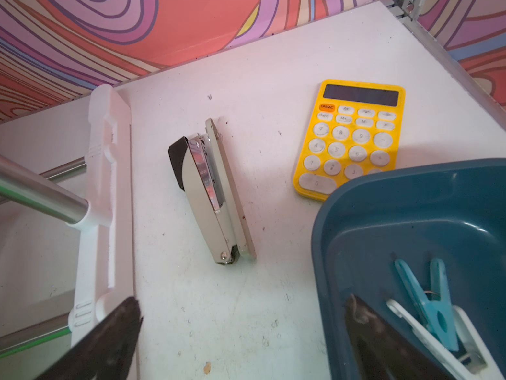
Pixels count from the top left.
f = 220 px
### Planning a pinch grasp on the stapler near (198, 157): how wide is it? Reply in plain English.
The stapler near (198, 157): about 1.9 in.

### Estimate how far from the lens the stapler near (198, 157) is. Reply in plain English.
Depth: 9.4 in.

### how far is it the blue bin near (476, 214) to the yellow calculator near (349, 149)
Reply in plain English.
Around 4.2 in.

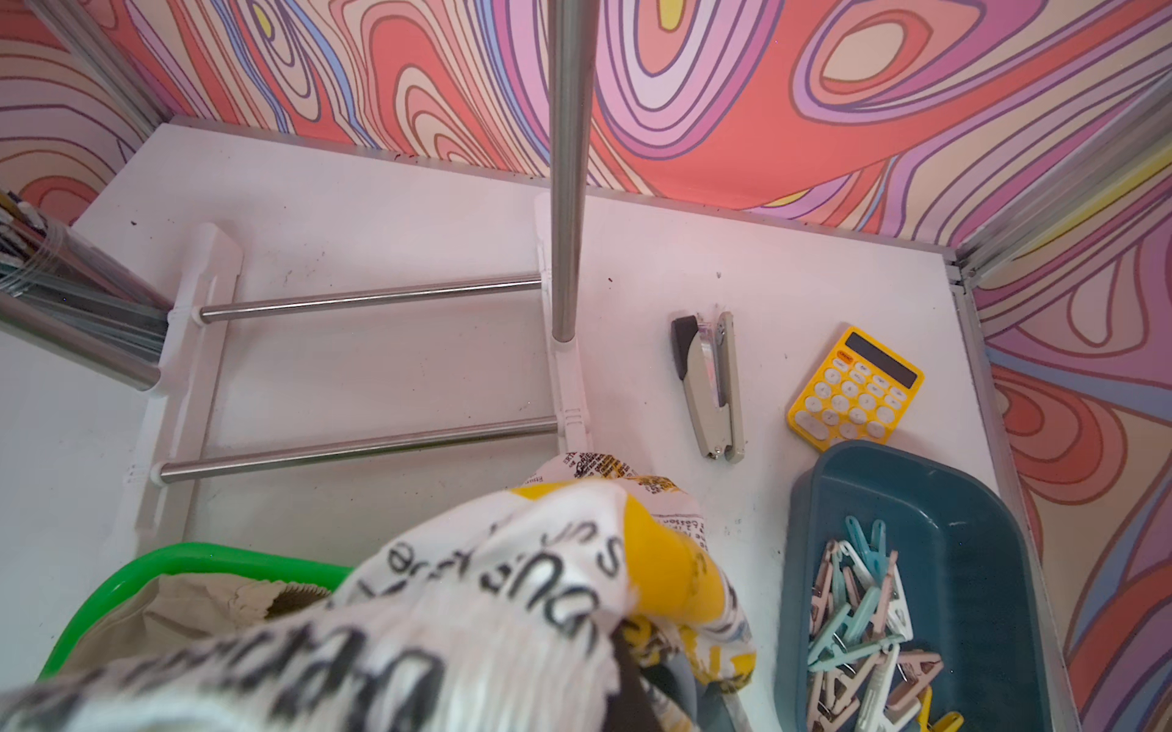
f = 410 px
### Planning a pinch grasp on the grey stapler near (702, 344): how wide is it? Reply in plain English.
The grey stapler near (702, 344): about 2.1 in.

### Estimate how far from the lens the yellow calculator near (856, 398) is. Reply in plain English.
Depth: 17.2 in.

### how far is it the yellow calculator near (856, 398) to the grey stapler near (702, 344)
Reply in plain English.
Around 6.7 in.

